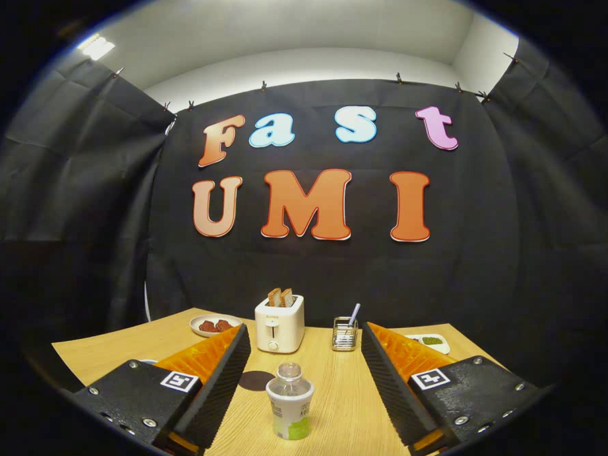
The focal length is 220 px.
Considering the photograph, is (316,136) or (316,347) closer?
(316,347)

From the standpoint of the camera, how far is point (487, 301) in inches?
24.96

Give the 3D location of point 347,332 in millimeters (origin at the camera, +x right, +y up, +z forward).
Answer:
(132, -363, 601)

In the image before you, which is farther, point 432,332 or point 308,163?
point 308,163

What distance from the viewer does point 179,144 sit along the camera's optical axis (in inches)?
43.87

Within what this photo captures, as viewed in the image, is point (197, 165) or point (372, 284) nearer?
point (372, 284)

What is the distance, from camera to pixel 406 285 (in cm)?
73.3

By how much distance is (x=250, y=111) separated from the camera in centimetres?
103.5

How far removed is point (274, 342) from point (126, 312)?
0.934 m

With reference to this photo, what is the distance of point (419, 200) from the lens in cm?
75.5

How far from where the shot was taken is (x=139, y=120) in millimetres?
914

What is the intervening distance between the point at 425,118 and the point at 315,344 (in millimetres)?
1153

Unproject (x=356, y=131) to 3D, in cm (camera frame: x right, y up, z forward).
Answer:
(22.4, 48.0, 86.0)

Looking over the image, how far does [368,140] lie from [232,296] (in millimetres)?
964

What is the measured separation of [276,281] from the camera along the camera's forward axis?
845 mm

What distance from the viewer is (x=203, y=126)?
3.608 ft

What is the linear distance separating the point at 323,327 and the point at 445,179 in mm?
827
